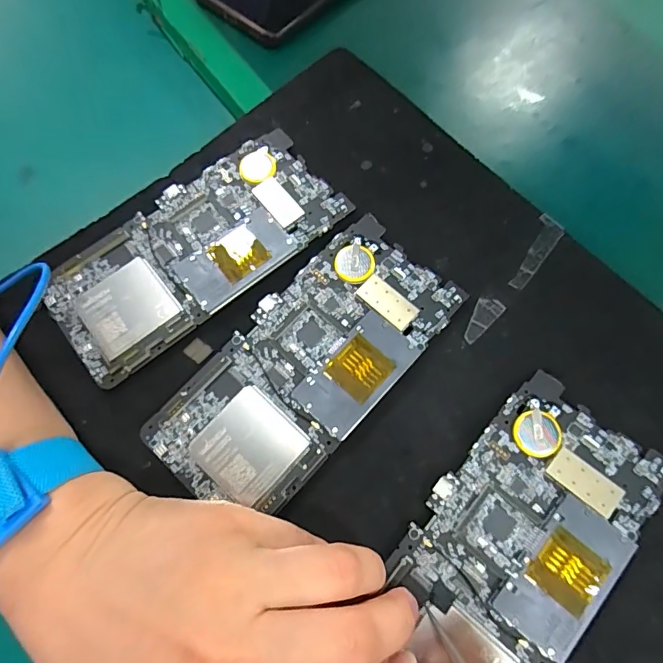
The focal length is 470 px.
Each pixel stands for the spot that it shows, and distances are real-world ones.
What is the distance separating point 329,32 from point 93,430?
1.002 feet

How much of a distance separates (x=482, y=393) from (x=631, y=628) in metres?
0.111

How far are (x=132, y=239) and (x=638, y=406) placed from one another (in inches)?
10.31

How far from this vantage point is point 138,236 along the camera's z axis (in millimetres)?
247

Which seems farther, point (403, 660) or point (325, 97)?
point (325, 97)

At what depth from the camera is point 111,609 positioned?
5.94 inches

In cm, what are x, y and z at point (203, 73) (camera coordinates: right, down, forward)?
(-8.4, -16.9, 30.6)

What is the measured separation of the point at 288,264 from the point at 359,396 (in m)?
0.077

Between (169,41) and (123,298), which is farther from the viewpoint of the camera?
(169,41)

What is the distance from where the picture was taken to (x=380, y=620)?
15.5 centimetres

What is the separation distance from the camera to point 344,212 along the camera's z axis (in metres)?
0.249

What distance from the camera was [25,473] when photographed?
0.164 m

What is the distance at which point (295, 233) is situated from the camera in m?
0.245

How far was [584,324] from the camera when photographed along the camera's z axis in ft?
0.742

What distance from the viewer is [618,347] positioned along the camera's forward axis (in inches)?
8.75

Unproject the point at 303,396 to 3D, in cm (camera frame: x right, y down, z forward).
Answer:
(-1.3, 3.0, 21.7)

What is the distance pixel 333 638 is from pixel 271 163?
0.221 meters

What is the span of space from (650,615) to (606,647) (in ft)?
0.074

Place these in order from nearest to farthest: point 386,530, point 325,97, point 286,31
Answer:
point 386,530
point 325,97
point 286,31

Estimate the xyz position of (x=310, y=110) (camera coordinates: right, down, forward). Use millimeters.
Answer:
(-12, -127, 269)

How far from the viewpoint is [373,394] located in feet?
0.711

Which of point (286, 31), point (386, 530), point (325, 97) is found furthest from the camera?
point (286, 31)

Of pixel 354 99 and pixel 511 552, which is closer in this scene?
pixel 511 552
